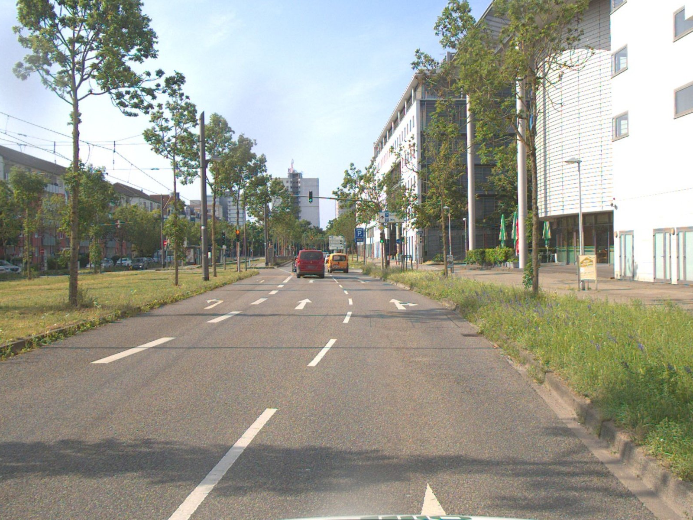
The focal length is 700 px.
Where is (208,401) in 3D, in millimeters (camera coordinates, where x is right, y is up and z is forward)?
(-1408, -1372, 7229)

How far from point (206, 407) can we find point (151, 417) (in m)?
0.59

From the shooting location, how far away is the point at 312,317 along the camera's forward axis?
53.4 feet

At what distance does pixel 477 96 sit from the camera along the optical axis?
15888 millimetres

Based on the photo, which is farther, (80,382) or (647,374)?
(80,382)

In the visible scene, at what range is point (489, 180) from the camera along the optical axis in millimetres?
79228

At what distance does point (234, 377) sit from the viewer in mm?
8470

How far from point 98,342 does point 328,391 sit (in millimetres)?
5639

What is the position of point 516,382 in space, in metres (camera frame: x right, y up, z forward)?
(1.99, -1.36, 8.08)

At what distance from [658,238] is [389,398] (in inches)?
995

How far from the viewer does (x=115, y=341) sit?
11867mm

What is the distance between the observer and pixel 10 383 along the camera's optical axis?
8305 mm

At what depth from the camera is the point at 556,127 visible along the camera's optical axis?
46932 millimetres

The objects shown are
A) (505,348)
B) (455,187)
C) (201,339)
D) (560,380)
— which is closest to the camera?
(560,380)

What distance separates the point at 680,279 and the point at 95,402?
25.5 metres

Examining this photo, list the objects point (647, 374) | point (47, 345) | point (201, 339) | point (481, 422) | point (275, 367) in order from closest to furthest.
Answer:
point (647, 374)
point (481, 422)
point (275, 367)
point (47, 345)
point (201, 339)

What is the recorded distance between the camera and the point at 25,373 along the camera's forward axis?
8.79m

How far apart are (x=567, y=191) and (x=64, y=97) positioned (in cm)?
3538

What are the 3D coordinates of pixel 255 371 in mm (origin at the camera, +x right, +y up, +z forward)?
(-1145, -1334, 8870)

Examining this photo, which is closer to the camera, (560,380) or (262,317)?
(560,380)

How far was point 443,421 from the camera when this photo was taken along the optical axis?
20.8 feet

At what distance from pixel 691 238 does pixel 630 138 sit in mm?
6667

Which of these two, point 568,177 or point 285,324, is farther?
point 568,177
